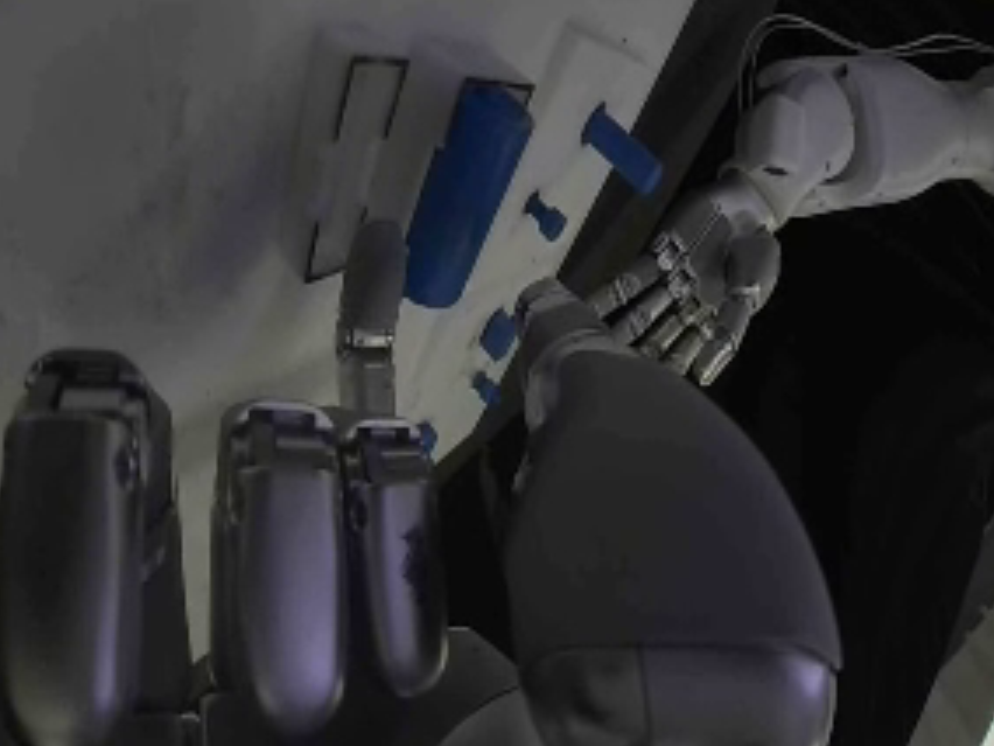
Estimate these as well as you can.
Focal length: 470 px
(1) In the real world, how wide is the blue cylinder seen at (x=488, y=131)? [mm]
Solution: 23 mm
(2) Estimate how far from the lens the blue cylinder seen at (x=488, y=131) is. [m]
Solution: 0.126 m
